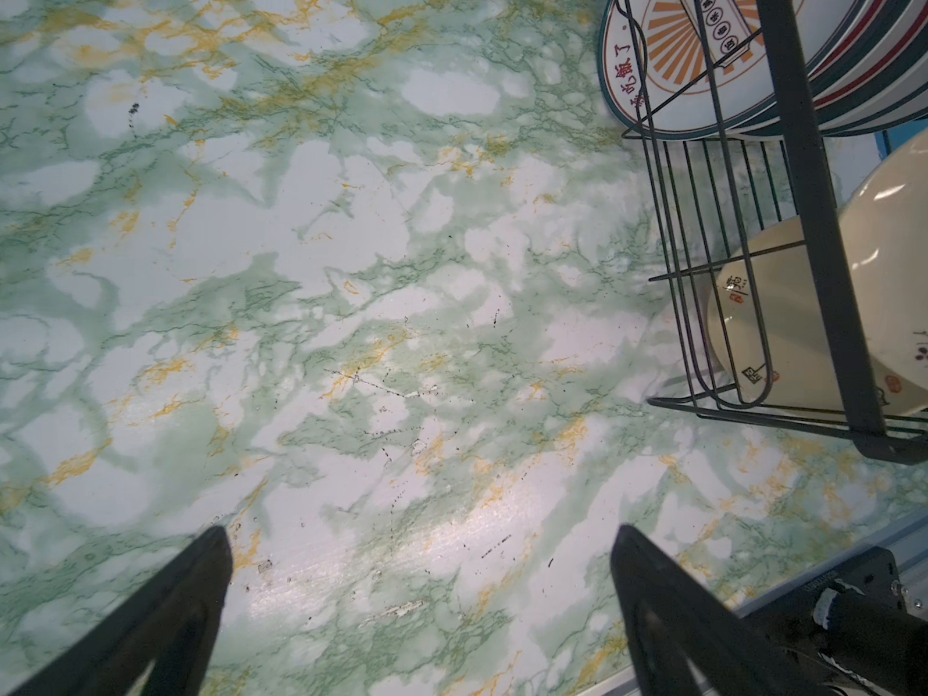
Could you tell me the side and height adjustment to line the gripper up with the plate at pixel (664,31)?
(A) left by 21.0 cm / up by 14.7 cm
(B) left by 21.0 cm / down by 14.7 cm
(C) right by 21.0 cm / up by 14.7 cm
(D) right by 21.0 cm / down by 14.7 cm
-> C
How far away along the pointing direction is the plate at pixel (664,31) from the gripper fingertips?
(A) 134.2 cm
(B) 33.4 cm
(C) 16.7 cm
(D) 66.9 cm
-> B
